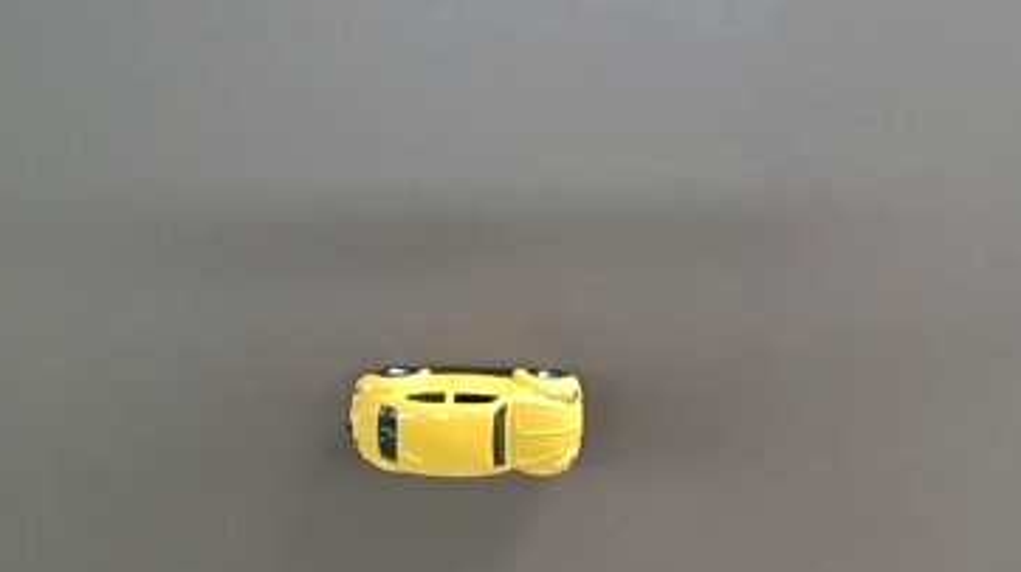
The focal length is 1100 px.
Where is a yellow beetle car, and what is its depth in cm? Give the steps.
Position in the image: (427, 421)
Endpoints: (351, 421), (582, 421)
Size in pixels = 582 − 351 = 231 px
True size ≈ 10.4 cm
Distance = focal length × true size / size in pixels = 1100 × 10.4 / 231 = 49.5 cm
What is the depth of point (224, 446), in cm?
51.6
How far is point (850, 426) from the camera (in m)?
0.52
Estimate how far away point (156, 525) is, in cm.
52.2
